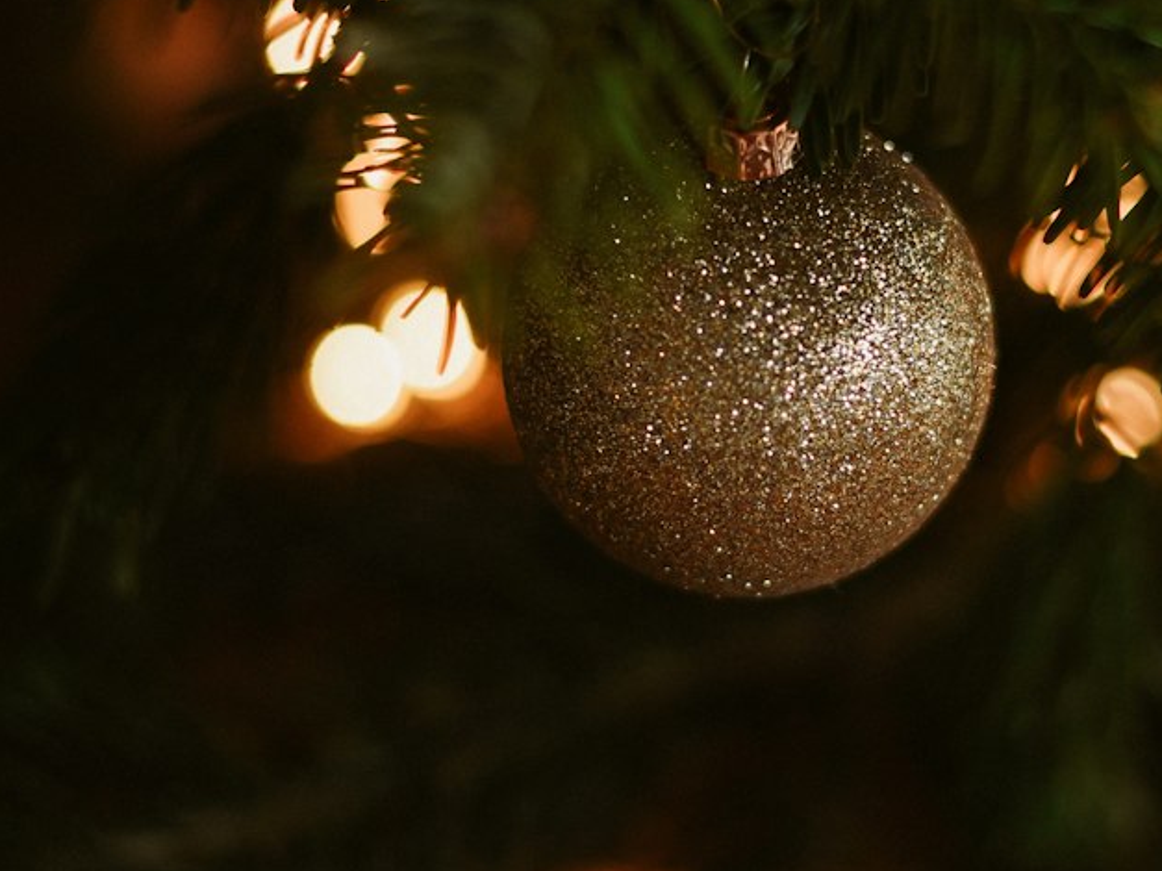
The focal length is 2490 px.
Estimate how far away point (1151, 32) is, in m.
0.234
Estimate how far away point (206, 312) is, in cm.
38.3
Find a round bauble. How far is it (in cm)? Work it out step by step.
Pixel: (757, 375)
Opposite edges: (523, 447), (985, 291)
Size in pixels = sqrt((985 - 523)^2 + (447 - 291)^2) = 488 px
True size ≈ 6.0 cm
Depth = focal length * true size / size in pixels = 2490 * 6.0 / 488 = 30.6 cm
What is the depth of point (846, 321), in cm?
30.3
